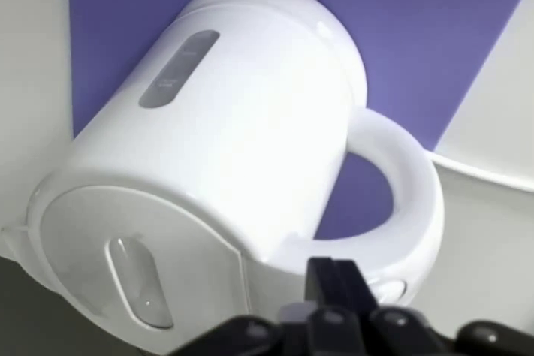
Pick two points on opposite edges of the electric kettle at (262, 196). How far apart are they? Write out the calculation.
True size ≈ 20.4 cm
Endpoints: (137, 347), (365, 73)
Size in pixels = √((365 - 137)² + (347 - 73)²) = 356 px
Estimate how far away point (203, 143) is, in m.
0.218
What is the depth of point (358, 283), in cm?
14.9
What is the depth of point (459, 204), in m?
0.378
